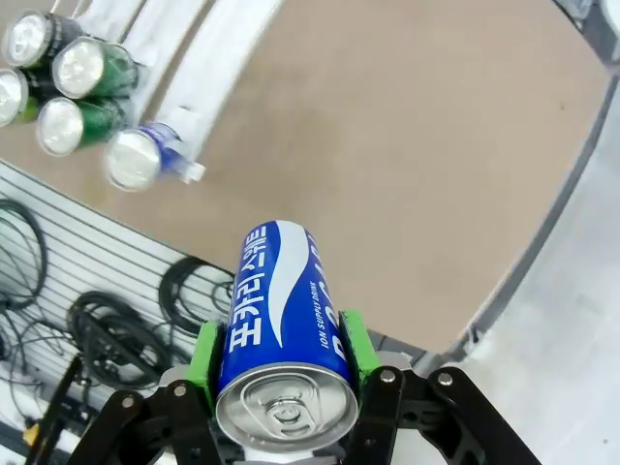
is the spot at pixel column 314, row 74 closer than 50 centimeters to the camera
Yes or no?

yes

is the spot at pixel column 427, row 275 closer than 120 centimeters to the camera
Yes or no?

yes

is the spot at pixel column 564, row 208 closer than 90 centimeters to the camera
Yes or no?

no

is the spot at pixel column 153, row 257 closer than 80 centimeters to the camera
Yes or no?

yes

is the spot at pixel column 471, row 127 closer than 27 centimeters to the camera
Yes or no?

no

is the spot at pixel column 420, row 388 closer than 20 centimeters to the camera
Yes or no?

yes

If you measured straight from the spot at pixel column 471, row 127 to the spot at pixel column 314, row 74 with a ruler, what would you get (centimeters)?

22.0 centimeters

